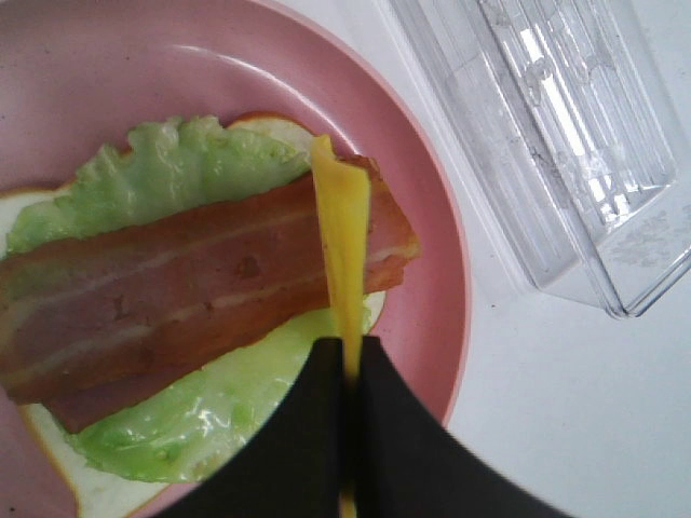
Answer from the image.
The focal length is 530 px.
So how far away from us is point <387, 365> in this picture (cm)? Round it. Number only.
10
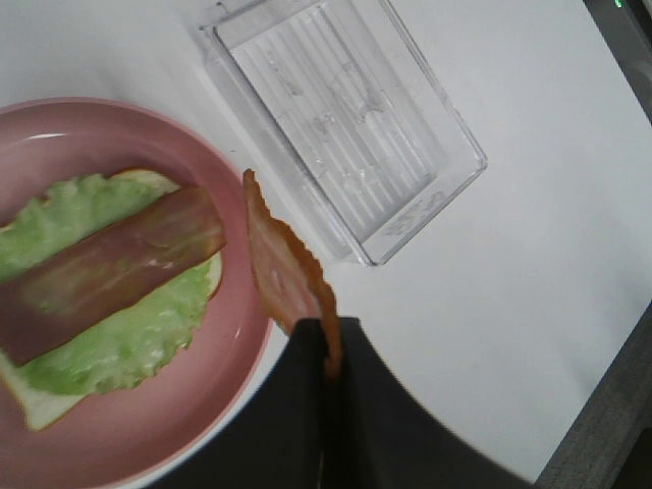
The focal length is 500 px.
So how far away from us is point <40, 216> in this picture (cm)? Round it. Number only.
27
